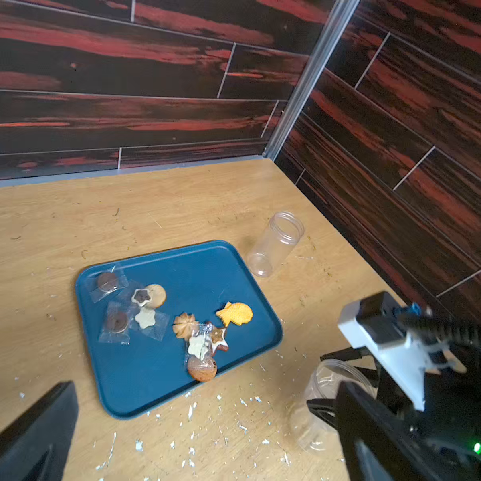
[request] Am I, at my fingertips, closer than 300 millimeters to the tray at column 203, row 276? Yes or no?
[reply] no
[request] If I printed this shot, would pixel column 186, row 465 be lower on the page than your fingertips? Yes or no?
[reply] yes
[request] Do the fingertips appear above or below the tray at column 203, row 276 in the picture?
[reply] below
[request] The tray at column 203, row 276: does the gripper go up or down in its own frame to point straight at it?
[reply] down
